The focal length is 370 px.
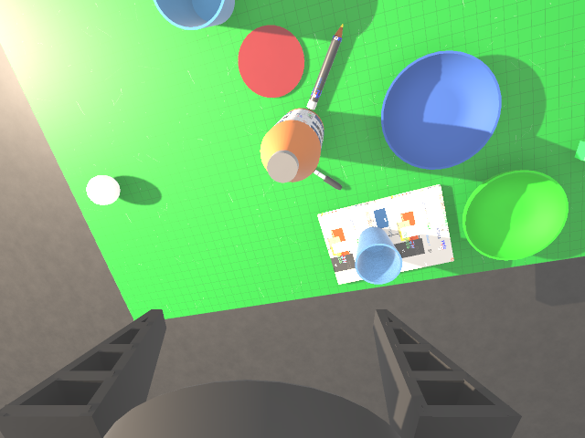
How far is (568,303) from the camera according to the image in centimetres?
158.1

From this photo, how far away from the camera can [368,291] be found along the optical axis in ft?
5.463

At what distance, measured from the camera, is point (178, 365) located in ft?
6.437

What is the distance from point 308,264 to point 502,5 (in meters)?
0.458

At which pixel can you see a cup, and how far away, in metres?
(377, 257), 0.595 metres

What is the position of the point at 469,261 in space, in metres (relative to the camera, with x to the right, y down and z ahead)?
(0.290, 0.070, 0.612)

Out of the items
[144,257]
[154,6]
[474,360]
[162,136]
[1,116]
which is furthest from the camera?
[474,360]

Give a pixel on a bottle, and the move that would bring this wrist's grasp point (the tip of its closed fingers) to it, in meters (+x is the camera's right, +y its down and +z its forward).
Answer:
(293, 142), offset (0.011, -0.120, 0.236)

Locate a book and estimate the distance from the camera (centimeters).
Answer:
(399, 221), 58.8 centimeters

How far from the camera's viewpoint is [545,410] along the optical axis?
1811 millimetres

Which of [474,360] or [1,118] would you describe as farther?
[474,360]

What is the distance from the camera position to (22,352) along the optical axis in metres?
2.053

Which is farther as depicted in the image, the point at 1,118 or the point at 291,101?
the point at 1,118

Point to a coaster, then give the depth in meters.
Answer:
[271, 61], 0.525 meters

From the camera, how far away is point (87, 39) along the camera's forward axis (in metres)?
0.544

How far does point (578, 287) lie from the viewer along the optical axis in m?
1.549

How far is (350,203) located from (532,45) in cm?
31.9

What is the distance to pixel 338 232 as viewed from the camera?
0.607m

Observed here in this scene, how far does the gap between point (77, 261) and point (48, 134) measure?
4.496ft

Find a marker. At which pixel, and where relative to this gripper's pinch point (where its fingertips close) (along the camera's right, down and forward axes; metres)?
(325, 68), offset (0.055, -0.247, 0.361)

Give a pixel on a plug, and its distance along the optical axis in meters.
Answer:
(328, 180), 0.575 meters

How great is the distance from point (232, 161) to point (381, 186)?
0.237 m

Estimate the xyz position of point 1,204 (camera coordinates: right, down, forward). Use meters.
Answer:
(-1.329, -0.065, 1.702)
